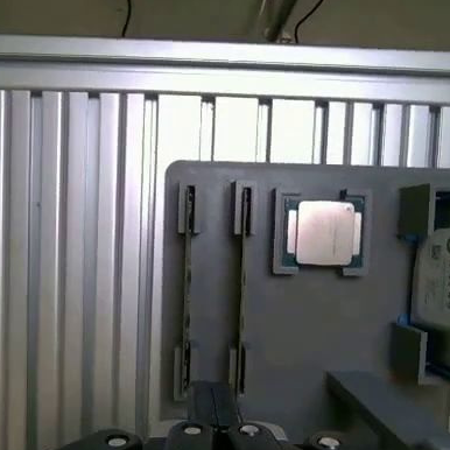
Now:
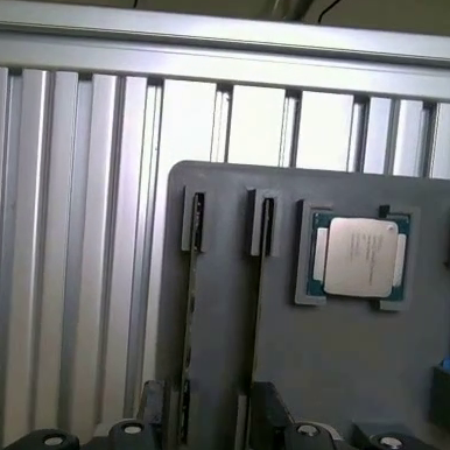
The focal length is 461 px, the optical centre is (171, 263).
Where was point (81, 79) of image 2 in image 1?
[90, 97]
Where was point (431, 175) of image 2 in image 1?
[383, 163]
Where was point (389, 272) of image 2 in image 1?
[349, 244]
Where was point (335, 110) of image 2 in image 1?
[300, 112]
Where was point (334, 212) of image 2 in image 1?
[301, 197]
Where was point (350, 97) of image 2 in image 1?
[312, 102]
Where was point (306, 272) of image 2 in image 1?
[280, 247]
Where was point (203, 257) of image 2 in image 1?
[196, 237]
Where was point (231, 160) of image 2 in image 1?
[216, 158]
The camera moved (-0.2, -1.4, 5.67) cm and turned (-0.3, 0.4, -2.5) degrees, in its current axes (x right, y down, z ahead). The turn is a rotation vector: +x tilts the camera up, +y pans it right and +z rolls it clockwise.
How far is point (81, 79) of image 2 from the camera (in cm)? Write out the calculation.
In image 1: (90, 97)
Lens distortion: small
Corrected for the turn = (90, 97) rotated by (0.3, -0.4, 2.5) degrees = (94, 91)
Disparity in x = 94 - 81 = 13 px
Pixels from centre = 94 - 171 = -77 px
Depth = (focal length · move right - pixels from centre · move ahead) / disparity = (461 · (-0.2) - (-77) · 5.67) / 13 = (-92.2 - (-436.59)) / 13 = 344.39 / 13 = 26.5 cm
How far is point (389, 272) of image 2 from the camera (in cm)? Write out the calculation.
In image 1: (349, 244)
Lens distortion: small
Corrected for the turn = (349, 244) rotated by (0.3, -0.4, 2.5) degrees = (346, 249)
Disparity in x = 346 - 389 = -43 px
Pixels from centre = 346 - 171 = 175 px
Depth = (focal length · move right - pixels from centre · move ahead) / disparity = (461 · (-0.2) - 175 · 5.67) / (-43) = (-92.2 - 992.25) / (-43) = -1084.45 / (-43) = 25.2 cm
